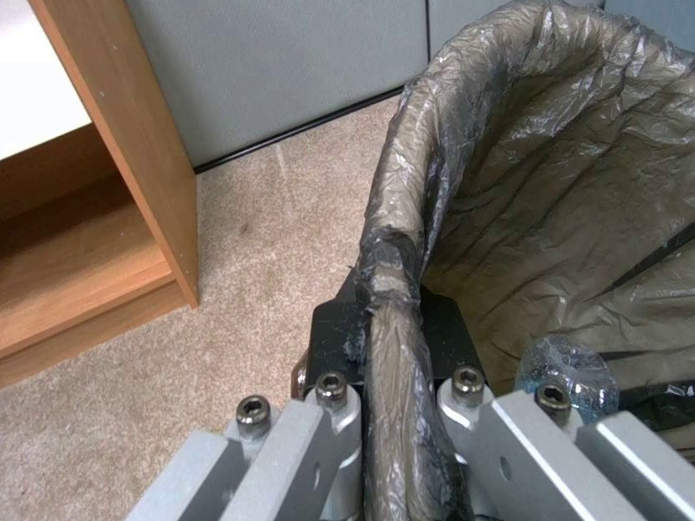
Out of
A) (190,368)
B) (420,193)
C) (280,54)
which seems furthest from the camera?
(280,54)

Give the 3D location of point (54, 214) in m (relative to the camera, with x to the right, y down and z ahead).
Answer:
(-0.559, -0.066, 0.777)

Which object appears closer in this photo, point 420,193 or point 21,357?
point 420,193

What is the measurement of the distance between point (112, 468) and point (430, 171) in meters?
0.57

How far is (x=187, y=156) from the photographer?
0.81 meters

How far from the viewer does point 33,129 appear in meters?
0.49

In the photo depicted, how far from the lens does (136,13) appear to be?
643 millimetres

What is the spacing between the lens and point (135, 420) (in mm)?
563

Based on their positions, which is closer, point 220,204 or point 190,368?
point 190,368

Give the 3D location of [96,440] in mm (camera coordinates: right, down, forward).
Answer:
(-344, 185, 558)

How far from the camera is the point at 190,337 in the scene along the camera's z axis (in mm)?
621

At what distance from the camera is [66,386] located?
2.005 feet

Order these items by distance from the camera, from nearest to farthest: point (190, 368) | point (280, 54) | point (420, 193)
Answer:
point (420, 193), point (190, 368), point (280, 54)

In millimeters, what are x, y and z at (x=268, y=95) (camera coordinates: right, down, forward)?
(-153, -240, 790)

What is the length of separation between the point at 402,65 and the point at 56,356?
73.1cm

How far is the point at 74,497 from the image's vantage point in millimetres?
520

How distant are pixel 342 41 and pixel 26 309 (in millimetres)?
637

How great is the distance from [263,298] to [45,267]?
40.0 cm

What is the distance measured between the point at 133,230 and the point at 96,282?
0.298 feet

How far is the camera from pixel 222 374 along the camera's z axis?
1.910 ft

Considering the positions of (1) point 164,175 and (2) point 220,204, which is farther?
(2) point 220,204

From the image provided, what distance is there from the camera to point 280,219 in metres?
0.72

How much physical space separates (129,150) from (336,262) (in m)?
0.31
